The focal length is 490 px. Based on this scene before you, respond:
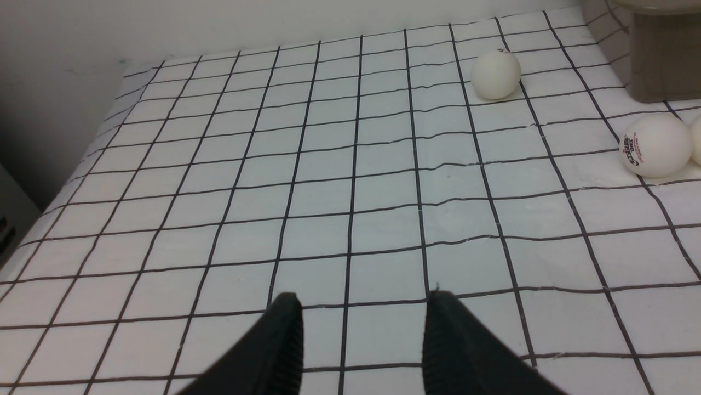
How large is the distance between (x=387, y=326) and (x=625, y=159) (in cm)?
18.6

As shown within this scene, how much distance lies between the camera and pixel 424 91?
432mm

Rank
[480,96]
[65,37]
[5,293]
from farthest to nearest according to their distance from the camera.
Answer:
[65,37] > [480,96] > [5,293]

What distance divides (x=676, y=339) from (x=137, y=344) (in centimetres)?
27.4

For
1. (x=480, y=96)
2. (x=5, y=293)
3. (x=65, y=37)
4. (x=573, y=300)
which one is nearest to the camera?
(x=573, y=300)

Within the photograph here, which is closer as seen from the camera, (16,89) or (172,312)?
(172,312)

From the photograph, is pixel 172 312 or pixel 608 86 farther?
pixel 608 86

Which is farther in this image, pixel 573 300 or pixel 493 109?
pixel 493 109

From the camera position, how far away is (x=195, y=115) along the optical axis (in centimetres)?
45.8

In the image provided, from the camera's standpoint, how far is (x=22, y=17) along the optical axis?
51.7 centimetres

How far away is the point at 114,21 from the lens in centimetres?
52.2

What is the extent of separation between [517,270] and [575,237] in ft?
0.140

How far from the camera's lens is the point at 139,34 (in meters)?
0.533

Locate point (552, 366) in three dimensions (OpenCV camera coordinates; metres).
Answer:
(0.092, 0.075, 0.230)

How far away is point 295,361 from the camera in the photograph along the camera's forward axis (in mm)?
101

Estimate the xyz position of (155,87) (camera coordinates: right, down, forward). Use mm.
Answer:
(-202, -120, 511)

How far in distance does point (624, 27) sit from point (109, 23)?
1.589 ft

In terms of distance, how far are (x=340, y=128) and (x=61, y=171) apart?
17.91 inches

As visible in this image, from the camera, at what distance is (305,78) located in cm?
48.0

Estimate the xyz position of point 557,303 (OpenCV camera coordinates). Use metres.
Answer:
(0.105, 0.051, 0.255)

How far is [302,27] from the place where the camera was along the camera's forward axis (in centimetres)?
52.8

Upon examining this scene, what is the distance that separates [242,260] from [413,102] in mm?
204

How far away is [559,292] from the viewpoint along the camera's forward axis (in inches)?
10.20
